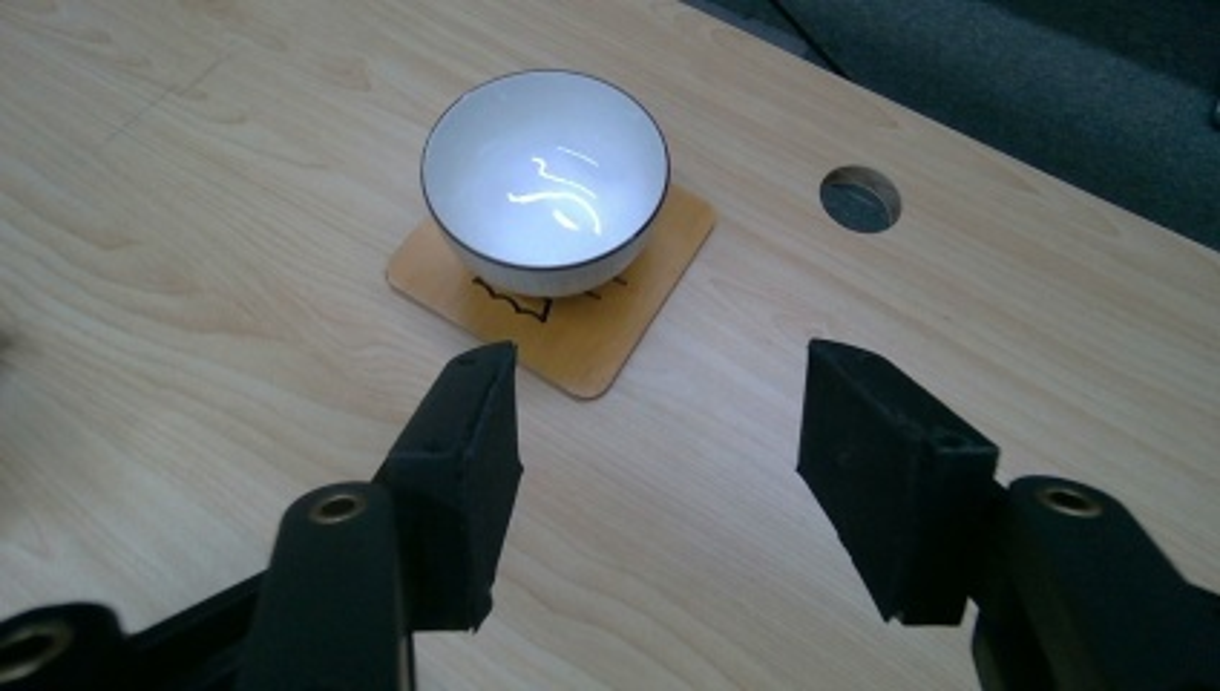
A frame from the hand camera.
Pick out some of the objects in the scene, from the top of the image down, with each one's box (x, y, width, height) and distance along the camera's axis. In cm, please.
1. white bowl: [420, 72, 250, 225], 29.3 cm
2. wooden coaster: [388, 184, 328, 213], 32.8 cm

